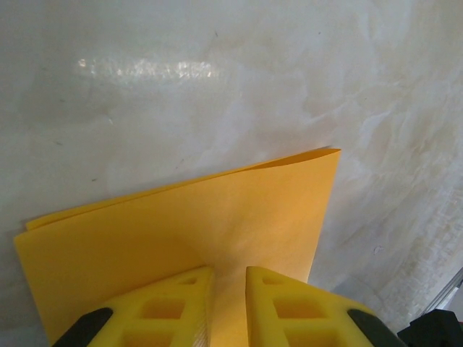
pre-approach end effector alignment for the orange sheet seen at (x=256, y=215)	9 mm to the right and 20 mm up.
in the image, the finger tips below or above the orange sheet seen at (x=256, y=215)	Below.
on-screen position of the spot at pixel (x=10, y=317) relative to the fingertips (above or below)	Below.
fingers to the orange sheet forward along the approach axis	9 mm.
